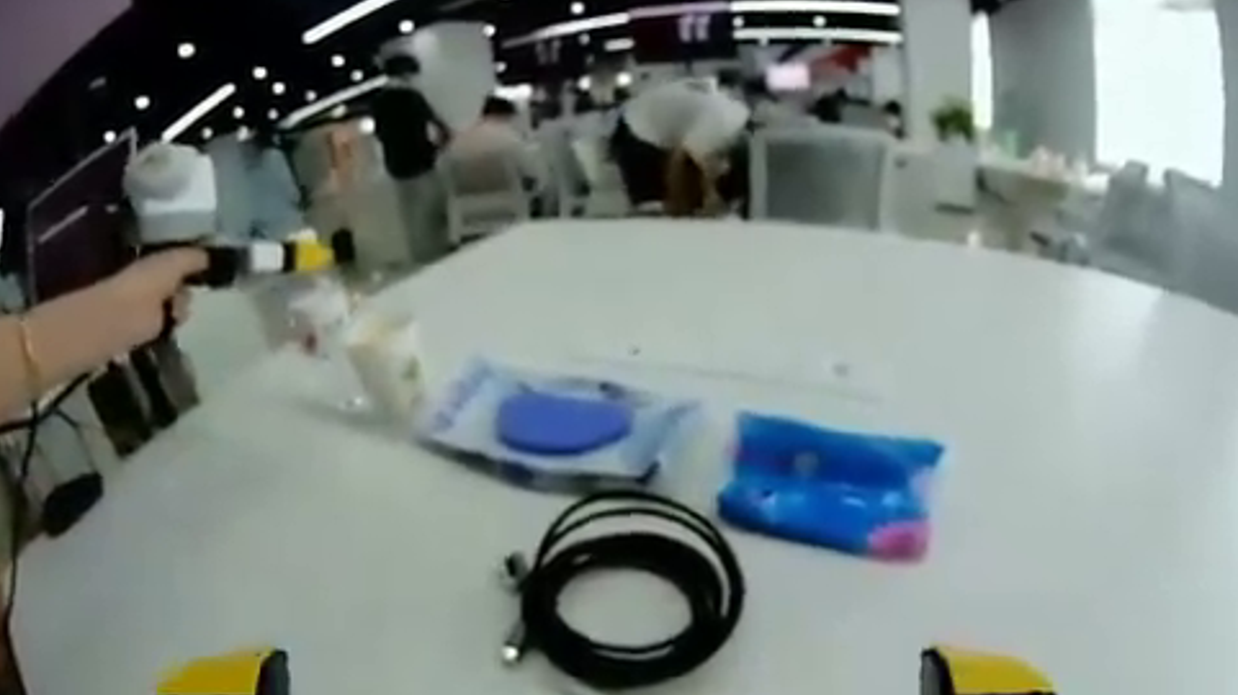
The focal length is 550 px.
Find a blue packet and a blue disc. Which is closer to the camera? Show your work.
Blue packet: at (809, 482), depth: about 30.5 cm
Blue disc: at (541, 423), depth: about 40.7 cm
Comparison: 30.5 < 40.7
Closer: blue packet
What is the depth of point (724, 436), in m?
0.385
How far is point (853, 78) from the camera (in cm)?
418.1
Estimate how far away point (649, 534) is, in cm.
29.6
